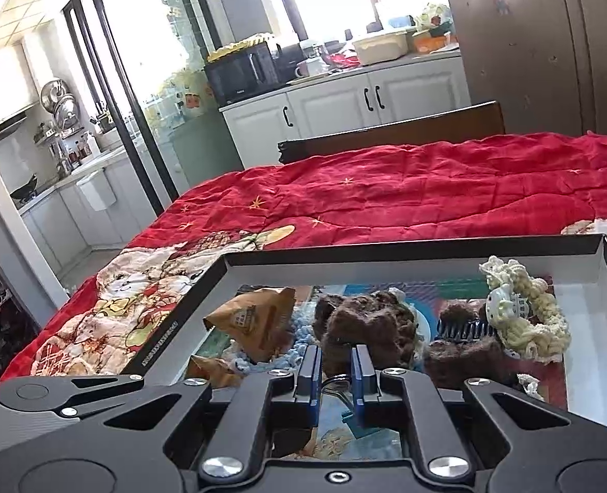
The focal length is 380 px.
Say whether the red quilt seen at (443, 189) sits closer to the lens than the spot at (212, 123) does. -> yes
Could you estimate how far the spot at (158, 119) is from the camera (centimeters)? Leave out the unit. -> 190.3
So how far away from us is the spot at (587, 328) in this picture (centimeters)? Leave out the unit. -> 18.1
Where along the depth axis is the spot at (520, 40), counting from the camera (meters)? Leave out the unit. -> 0.968
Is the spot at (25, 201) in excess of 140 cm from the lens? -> yes
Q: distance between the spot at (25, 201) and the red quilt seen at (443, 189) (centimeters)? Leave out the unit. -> 390.2
